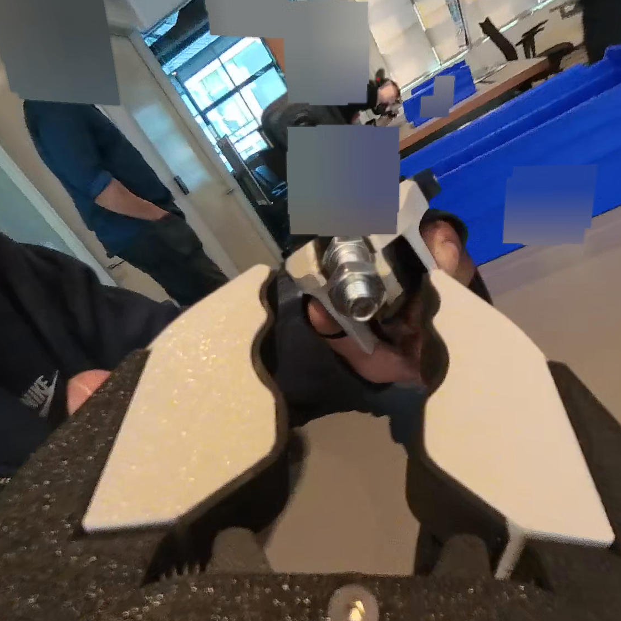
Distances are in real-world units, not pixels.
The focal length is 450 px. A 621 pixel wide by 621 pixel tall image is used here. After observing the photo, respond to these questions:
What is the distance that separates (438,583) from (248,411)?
0.041 meters

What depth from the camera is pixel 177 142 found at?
384.4 cm

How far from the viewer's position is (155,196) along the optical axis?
5.361 ft

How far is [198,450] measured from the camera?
0.244ft

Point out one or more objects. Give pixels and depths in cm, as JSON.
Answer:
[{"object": "blue bin", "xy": [583, 125], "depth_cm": 34.3}, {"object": "nut", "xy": [349, 289], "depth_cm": 13.3}]

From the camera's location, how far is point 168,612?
0.170ft

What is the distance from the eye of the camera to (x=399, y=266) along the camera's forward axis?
220 mm

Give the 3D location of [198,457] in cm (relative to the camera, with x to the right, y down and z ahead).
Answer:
(-1.7, 2.3, 7.3)

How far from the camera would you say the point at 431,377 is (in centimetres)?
10.3

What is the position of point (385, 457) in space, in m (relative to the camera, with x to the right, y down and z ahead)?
(0.051, 0.096, 0.291)

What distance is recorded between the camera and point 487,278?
40.8 centimetres

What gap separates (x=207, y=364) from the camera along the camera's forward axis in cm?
9.2

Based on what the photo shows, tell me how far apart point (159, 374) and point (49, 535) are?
0.032 meters
